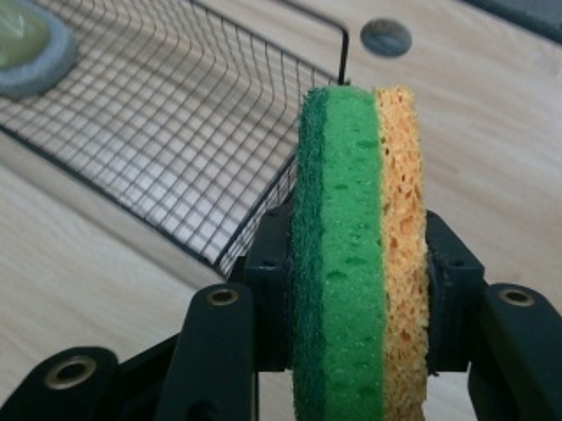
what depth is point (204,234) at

About 29 cm.

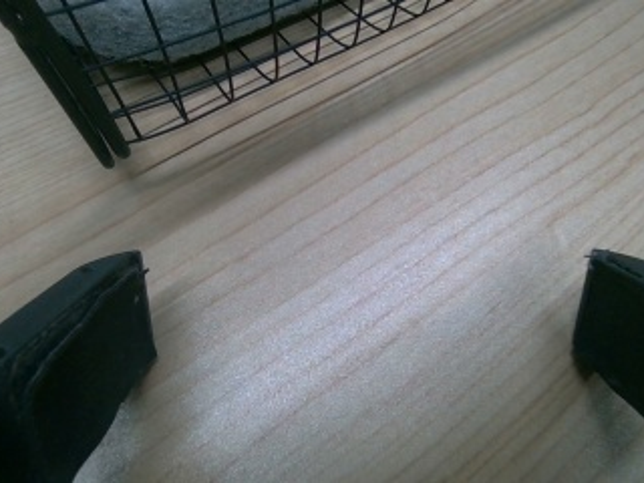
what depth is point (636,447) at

About 9 cm.

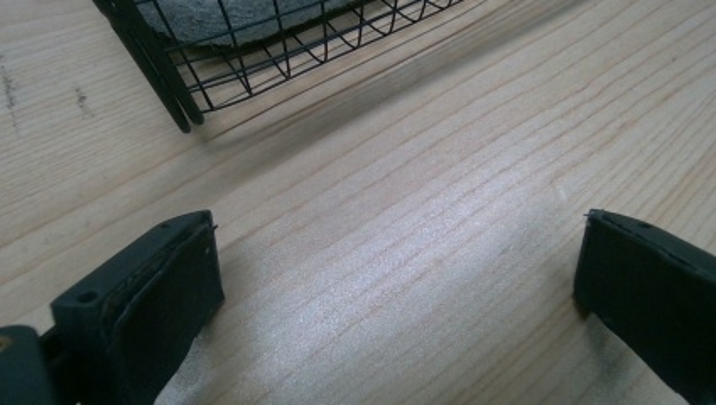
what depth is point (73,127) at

About 12 cm.

